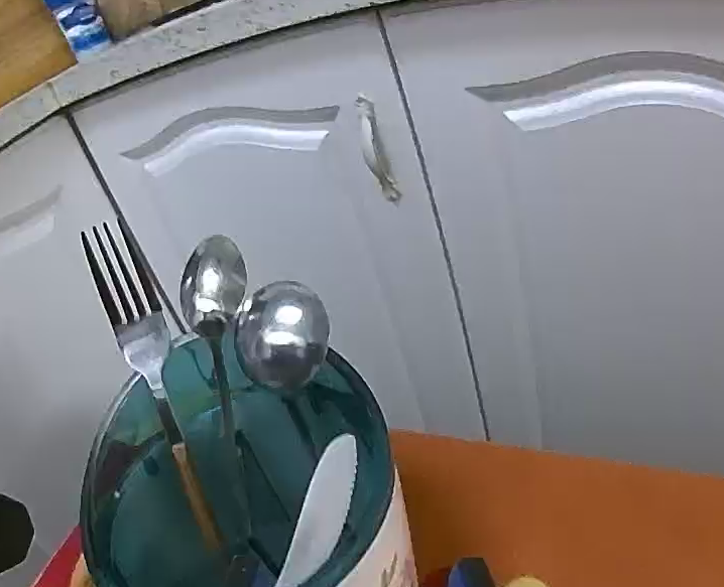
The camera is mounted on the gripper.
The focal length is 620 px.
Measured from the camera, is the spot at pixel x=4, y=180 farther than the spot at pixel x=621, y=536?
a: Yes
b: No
a

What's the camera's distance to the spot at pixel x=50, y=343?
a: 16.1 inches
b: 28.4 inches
b

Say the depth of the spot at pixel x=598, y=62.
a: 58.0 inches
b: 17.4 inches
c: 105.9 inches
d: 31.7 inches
b

